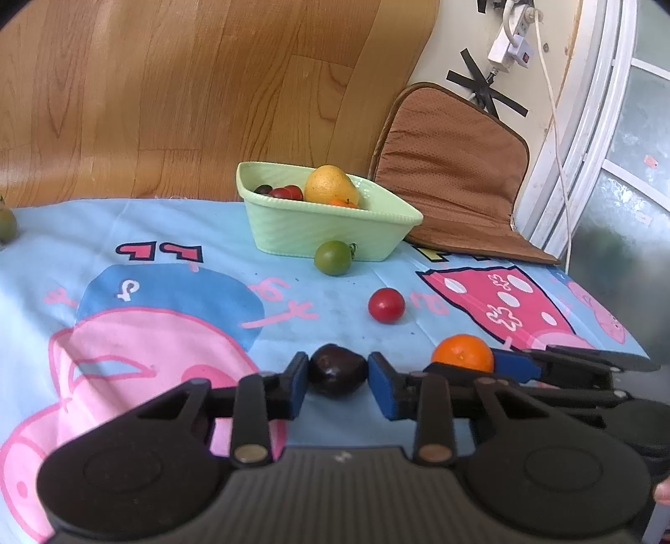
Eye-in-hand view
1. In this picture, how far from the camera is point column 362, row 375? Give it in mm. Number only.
148
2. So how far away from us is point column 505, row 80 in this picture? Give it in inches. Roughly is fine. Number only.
17
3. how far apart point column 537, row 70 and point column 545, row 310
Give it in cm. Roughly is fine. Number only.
51
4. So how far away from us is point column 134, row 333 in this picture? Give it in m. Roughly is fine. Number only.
0.15
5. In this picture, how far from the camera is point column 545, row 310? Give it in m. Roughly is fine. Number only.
0.31
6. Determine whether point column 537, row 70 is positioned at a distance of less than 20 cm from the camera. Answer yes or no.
No
